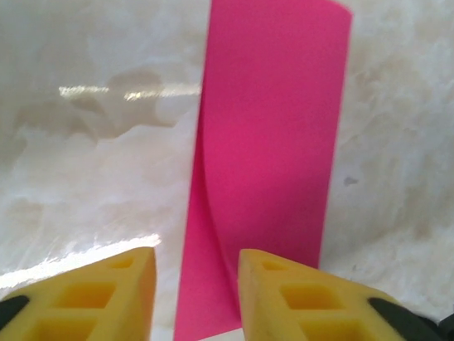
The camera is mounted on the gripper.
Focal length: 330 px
<question>The paper at <272, 125>, relative to the gripper: left side or right side?</question>
<answer>right</answer>
<question>How much approach distance remains between the fingertips and the paper at <272, 125>, in inches? Round it.</question>
<answer>4 in</answer>
